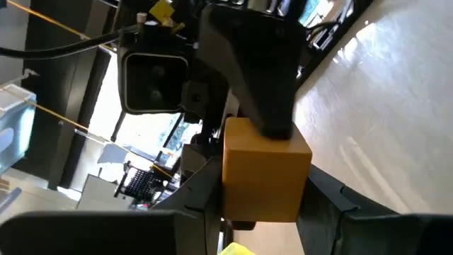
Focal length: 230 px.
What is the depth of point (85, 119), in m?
3.332
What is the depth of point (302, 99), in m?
0.517
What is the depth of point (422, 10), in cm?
33.0
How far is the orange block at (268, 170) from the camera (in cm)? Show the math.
Physical size ≈ 3.0 cm
Endpoints: (222, 168), (308, 173)
Size in the image = √((308 − 222)² + (173 − 168)²) = 86 px
Depth = focal length × physical size ÷ size in the image = 230 × 3.0 ÷ 86 = 8.0 cm
